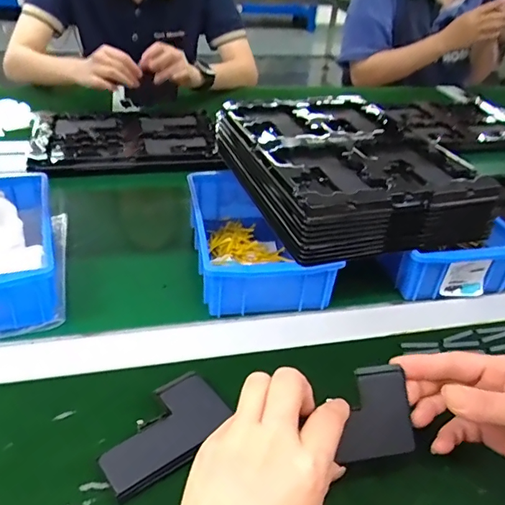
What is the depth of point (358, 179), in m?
0.526
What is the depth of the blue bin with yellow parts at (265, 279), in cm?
52.6
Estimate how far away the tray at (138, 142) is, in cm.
78.8
